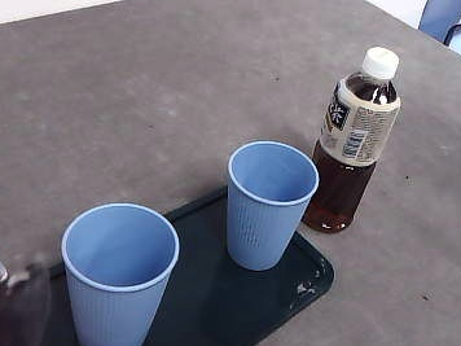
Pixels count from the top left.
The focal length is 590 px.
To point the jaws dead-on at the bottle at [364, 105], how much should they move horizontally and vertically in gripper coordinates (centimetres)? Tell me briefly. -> Shift 8.7 cm to the right and 9.3 cm down.
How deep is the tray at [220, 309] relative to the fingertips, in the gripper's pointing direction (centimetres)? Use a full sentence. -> Along the tool axis, the tray at [220, 309] sits beyond the tool tip by 34.3 cm.
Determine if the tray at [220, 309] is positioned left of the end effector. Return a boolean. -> true
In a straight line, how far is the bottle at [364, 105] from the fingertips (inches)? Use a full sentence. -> The straight-line distance between the gripper tips and the bottle at [364, 105] is 17.0 in.
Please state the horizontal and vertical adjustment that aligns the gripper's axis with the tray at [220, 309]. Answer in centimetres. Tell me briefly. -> It's 4.5 cm to the left and 26.5 cm down.
